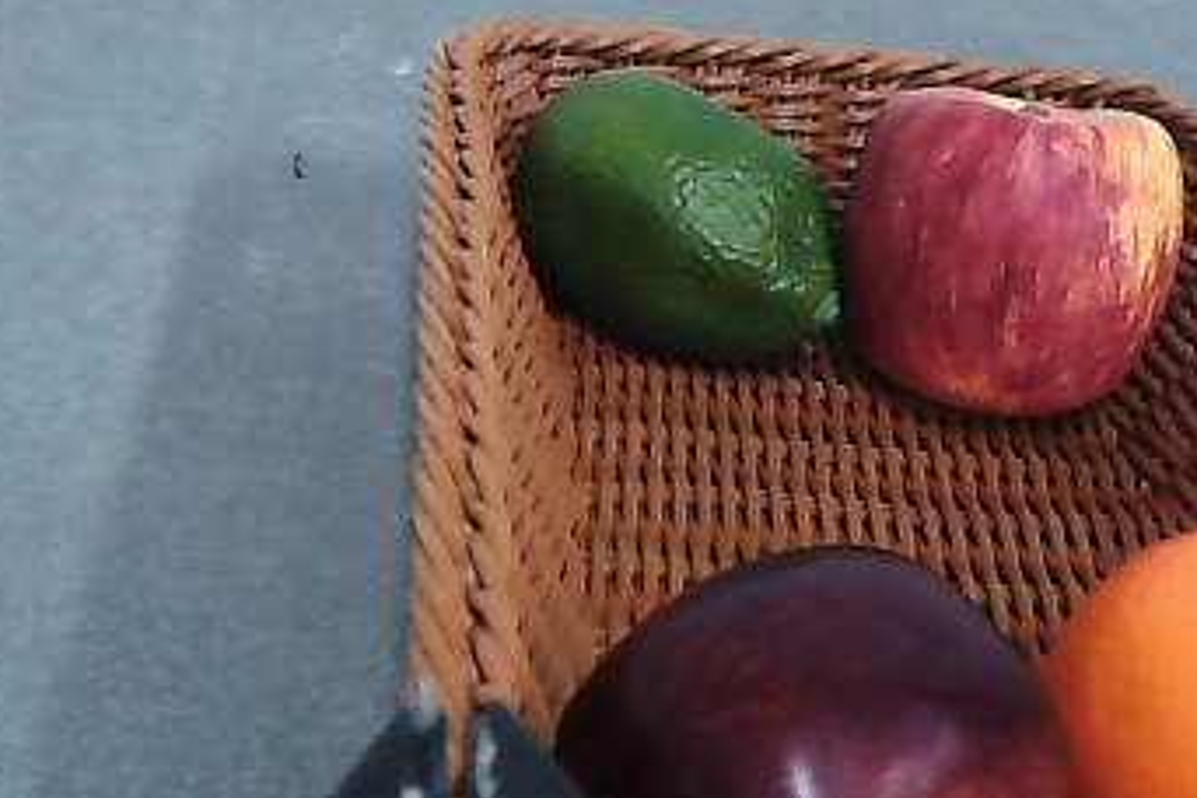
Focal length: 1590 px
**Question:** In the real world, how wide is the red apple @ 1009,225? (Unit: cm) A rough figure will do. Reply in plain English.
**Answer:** From the image, the width of the red apple @ 1009,225 is estimated at 7 centimetres.

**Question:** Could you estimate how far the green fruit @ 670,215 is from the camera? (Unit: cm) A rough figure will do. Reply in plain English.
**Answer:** In camera coordinates, the green fruit @ 670,215 has a depth of 35 centimetres.

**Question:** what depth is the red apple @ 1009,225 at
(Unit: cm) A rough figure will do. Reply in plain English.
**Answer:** Looking through the camera, the red apple @ 1009,225 is about 33 centimetres away.

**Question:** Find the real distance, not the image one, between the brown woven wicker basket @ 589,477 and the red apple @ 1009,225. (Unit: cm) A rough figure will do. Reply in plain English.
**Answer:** The Euclidean distance from the brown woven wicker basket @ 589,477 to the red apple @ 1009,225 measures 10 centimetres.

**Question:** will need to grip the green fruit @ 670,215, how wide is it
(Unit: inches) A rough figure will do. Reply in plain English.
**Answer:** From the image, the width of the green fruit @ 670,215 is estimated at 3 inches.

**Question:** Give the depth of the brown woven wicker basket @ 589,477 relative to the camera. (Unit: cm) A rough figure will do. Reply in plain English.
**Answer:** The brown woven wicker basket @ 589,477 lies at roughly 33 centimetres from the camera.

